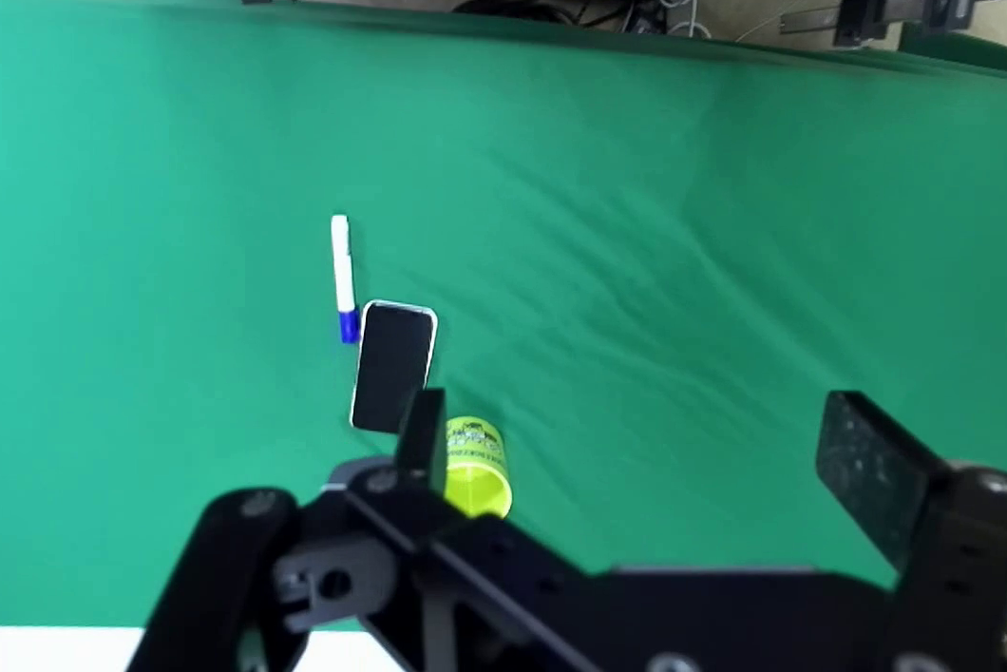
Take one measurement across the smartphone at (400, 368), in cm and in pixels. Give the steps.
Real span ≈ 7.2 cm
Edge pixels: (358, 362), (427, 373)
Span in the image = √((427 − 358)² + (373 − 362)²) = 70 px
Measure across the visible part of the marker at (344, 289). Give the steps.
Real span ≈ 13.2 cm
Edge pixels: (336, 215), (351, 343)
Span in the image = √((351 − 336)² + (343 − 215)²) = 129 px
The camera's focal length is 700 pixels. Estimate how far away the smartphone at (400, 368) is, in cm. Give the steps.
Distance from the camera = focal length × real span / span in the image = 700 × 7.2 / 70 = 72.0 cm
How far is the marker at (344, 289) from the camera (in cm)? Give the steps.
Distance from the camera = focal length × real span / span in the image = 700 × 13.2 / 129 = 71.6 cm
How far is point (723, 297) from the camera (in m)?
0.736
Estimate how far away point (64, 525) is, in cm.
77.5
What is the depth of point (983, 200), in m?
0.721
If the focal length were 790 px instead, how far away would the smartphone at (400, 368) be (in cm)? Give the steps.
Distance from the camera = focal length × real span / span in the image = 790 × 7.2 / 70 = 81.3 cm
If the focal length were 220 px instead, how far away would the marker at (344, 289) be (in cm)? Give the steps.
Distance from the camera = focal length × real span / span in the image = 220 × 13.2 / 129 = 22.5 cm
